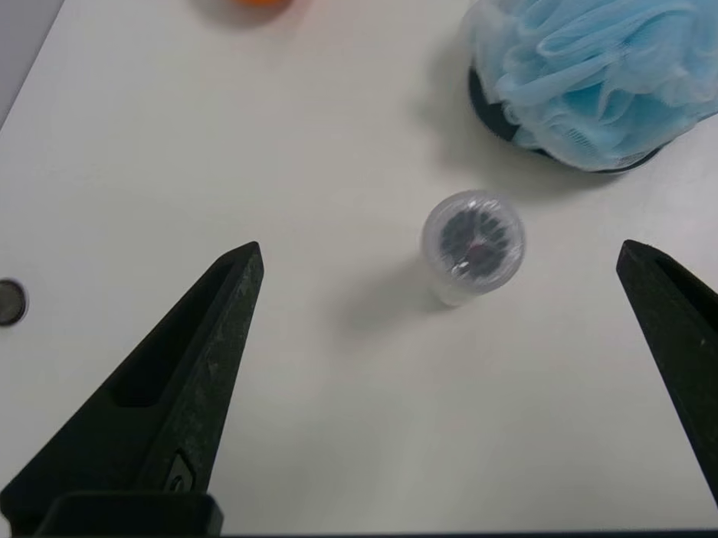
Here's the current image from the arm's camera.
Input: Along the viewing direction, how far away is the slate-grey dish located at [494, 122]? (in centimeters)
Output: 31.7 centimeters.
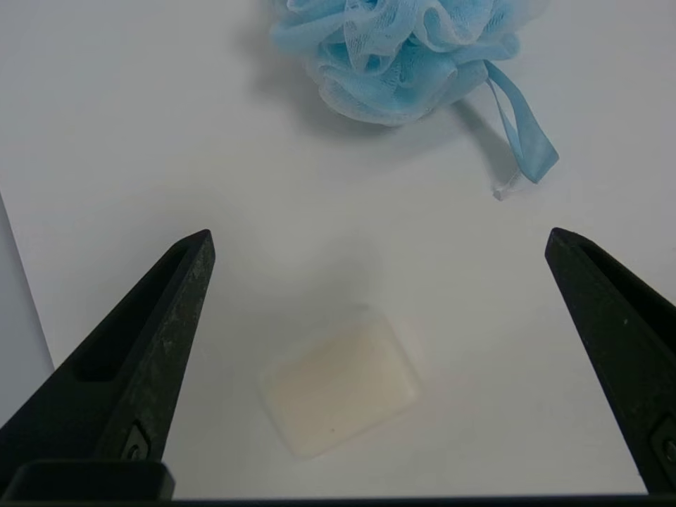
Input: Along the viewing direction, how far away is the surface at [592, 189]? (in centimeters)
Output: 25.5 centimeters.
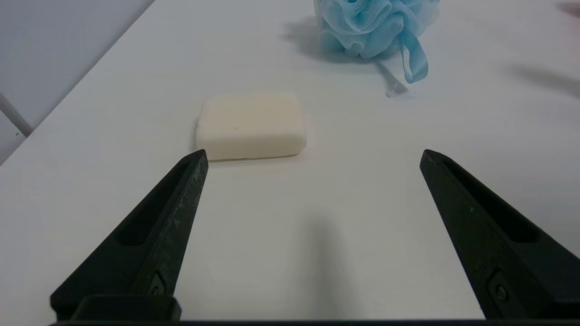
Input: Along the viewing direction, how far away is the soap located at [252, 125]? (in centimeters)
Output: 22.5 centimeters.
